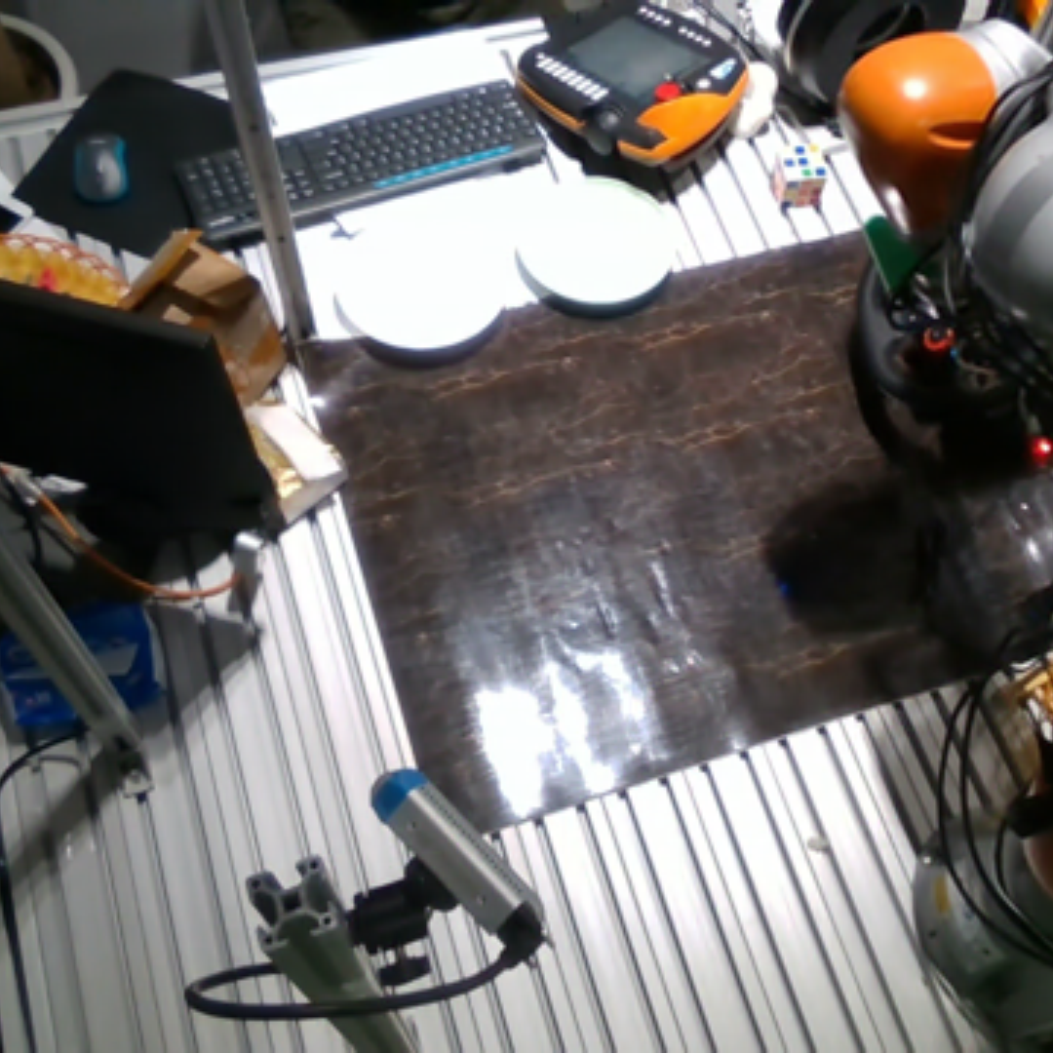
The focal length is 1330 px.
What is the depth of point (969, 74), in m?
1.000
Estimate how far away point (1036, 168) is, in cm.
89.7
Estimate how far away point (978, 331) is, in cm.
126.7
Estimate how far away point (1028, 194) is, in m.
0.893
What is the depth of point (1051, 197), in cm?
87.7
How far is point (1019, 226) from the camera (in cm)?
89.3
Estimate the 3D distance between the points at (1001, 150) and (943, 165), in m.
0.050
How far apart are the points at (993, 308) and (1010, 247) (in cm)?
35.3
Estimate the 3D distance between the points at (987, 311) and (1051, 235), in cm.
37.6
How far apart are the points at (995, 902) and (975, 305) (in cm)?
54.0
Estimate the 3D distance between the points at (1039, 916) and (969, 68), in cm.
64.2
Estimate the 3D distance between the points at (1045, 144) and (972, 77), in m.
0.125
